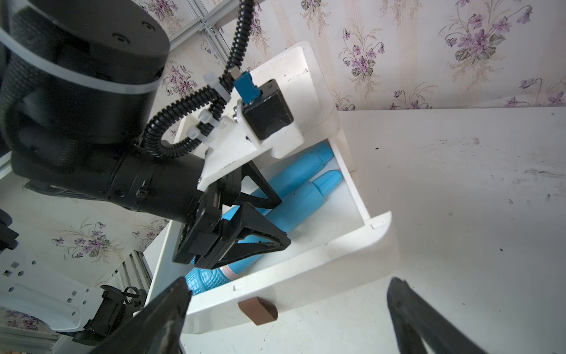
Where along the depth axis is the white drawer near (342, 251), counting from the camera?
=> 6 inches.
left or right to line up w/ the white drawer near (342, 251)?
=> Right.
